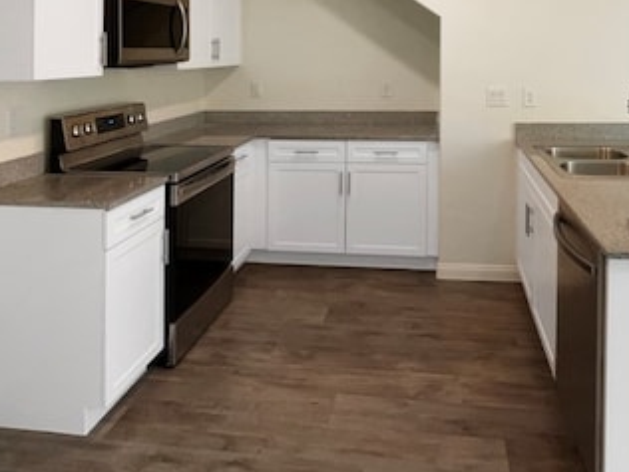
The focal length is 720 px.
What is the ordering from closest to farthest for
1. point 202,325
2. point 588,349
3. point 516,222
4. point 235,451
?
point 588,349, point 235,451, point 202,325, point 516,222

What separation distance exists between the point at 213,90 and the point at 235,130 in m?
0.51

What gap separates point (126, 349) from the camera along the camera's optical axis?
2.92 m

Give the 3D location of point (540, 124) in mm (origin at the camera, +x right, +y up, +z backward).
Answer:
(1373, 679, -4252)

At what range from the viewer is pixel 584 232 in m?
2.16

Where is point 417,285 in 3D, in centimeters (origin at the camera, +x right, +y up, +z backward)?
(65, -30, -452)

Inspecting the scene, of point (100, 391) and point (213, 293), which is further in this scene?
point (213, 293)

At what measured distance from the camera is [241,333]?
12.4 feet

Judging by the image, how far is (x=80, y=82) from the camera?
3610 millimetres

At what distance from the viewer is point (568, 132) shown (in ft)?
13.8

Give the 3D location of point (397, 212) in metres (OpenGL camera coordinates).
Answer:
(0.54, 0.16, -4.68)

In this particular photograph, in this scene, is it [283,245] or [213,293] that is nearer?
[213,293]

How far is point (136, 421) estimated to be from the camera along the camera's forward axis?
113 inches

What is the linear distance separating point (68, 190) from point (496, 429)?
1903 millimetres

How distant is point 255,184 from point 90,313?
225cm

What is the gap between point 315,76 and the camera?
530 cm

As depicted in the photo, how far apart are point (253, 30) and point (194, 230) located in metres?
2.34

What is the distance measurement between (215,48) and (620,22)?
2557mm

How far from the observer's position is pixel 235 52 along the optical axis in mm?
5213

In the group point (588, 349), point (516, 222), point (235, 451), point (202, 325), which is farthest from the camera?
point (516, 222)

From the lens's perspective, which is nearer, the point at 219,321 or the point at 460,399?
the point at 460,399

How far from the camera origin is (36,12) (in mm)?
2685

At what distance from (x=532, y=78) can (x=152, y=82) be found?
7.74 feet
